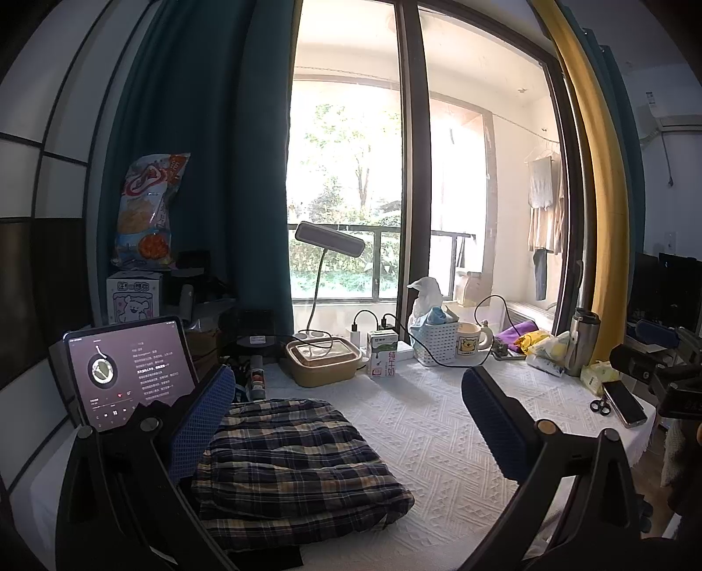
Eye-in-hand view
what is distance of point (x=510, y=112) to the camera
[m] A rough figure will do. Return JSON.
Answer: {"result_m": 1.9}
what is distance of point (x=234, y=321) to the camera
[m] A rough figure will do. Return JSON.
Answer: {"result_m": 0.6}
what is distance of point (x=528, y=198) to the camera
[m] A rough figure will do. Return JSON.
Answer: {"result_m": 1.7}
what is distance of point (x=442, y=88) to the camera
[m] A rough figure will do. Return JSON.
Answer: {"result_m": 1.8}
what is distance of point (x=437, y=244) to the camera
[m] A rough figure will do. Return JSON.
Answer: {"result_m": 2.4}
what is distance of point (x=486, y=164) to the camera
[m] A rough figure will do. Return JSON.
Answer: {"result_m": 2.1}
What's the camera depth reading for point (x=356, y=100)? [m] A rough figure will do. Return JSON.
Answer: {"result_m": 1.3}
